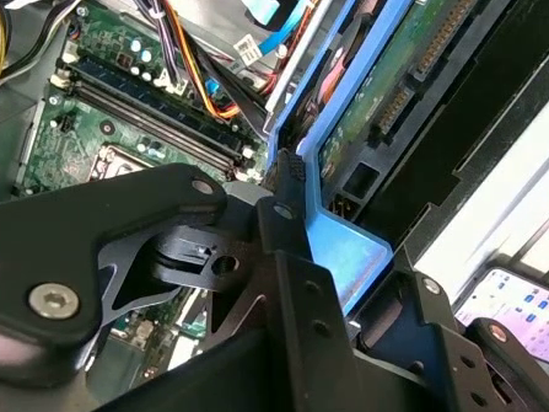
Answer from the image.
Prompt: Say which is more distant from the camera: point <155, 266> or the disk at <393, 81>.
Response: The disk at <393, 81> is the farther one.

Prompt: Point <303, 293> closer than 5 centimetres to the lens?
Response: No

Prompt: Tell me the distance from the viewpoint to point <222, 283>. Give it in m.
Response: Around 0.110 metres.

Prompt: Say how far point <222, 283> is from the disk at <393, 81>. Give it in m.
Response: 0.069 metres

